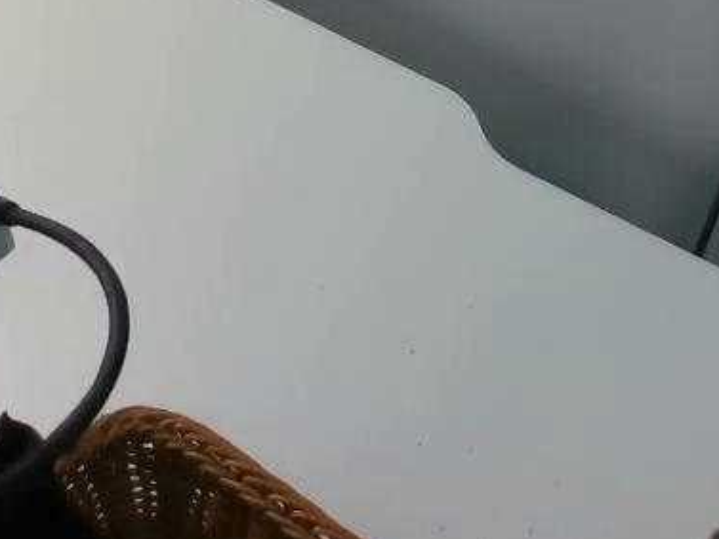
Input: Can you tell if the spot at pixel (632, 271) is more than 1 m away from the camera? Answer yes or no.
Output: No
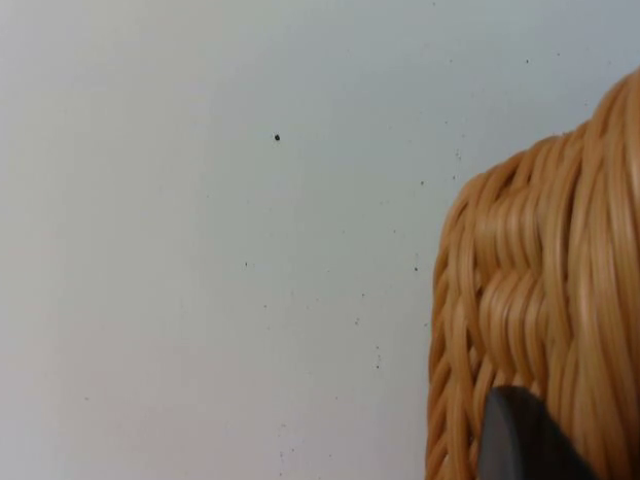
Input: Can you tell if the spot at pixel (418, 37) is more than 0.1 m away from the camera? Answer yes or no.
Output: Yes
